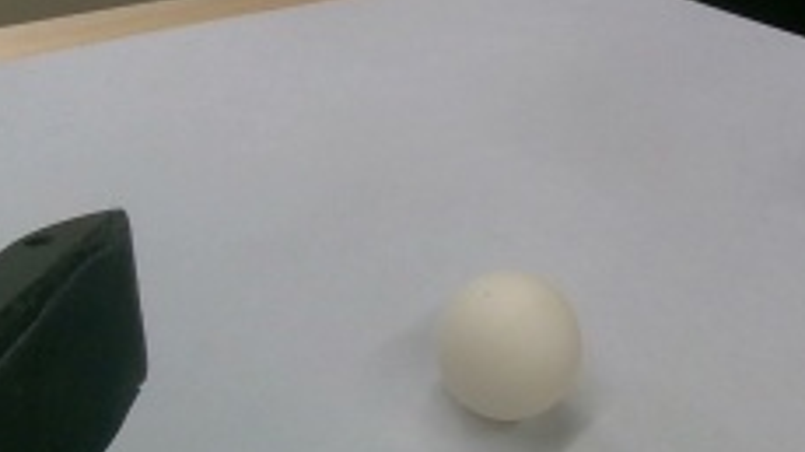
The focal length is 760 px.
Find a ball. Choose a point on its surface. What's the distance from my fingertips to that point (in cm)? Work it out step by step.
Where the fingertips would meet: pixel (488, 240), depth ≈ 11.4 cm
Ball: pixel (512, 345), depth ≈ 19.2 cm
Ahead = object depth - fingertip depth = 19.2 - 11.4 = 7.8 cm
Right of the fingertips ≈ 1.3 cm
Down from the fingertips ≈ 3.2 cm
Distance = √(ahead² + right² + down²) = √(7.8² + 1.3² + 3.2²) = 8.5 cm
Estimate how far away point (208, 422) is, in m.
0.202
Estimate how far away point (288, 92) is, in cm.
37.3
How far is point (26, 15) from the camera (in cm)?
144.7
